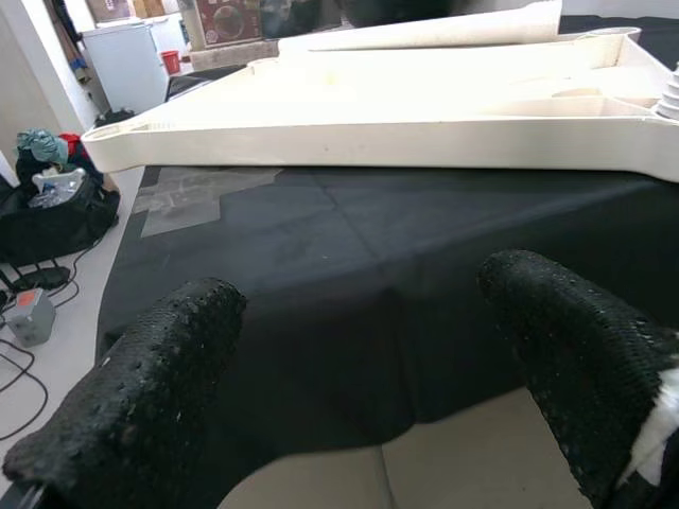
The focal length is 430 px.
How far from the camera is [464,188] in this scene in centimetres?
30.1

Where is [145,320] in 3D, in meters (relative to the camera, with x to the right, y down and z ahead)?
(-0.035, 0.012, 0.074)

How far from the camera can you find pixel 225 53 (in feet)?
4.457

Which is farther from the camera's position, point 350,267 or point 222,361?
point 350,267

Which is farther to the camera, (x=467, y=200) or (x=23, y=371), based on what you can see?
(x=23, y=371)

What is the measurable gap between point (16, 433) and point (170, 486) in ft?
4.285

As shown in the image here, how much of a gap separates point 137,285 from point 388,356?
150mm

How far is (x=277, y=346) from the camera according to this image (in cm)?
21.4

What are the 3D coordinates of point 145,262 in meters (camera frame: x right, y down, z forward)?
(-0.128, 0.006, 0.269)

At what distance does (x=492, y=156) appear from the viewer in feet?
1.006

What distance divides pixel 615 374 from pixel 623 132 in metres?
0.268

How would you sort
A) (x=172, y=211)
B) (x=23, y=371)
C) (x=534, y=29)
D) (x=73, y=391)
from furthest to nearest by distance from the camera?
(x=23, y=371) > (x=534, y=29) > (x=172, y=211) > (x=73, y=391)

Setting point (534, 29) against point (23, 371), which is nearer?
point (534, 29)

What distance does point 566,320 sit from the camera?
2.84 inches

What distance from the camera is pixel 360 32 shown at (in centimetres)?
64.8

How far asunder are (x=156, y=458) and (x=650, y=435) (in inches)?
2.64

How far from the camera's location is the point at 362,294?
0.727ft

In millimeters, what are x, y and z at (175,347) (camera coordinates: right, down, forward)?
(-28, 15, 69)

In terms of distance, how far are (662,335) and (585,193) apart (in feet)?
0.776

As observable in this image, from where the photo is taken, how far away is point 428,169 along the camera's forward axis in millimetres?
338

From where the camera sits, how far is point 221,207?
1.070 feet

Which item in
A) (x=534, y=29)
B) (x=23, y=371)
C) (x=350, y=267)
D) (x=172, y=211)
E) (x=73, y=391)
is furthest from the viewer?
(x=23, y=371)

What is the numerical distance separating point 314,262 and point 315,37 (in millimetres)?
546
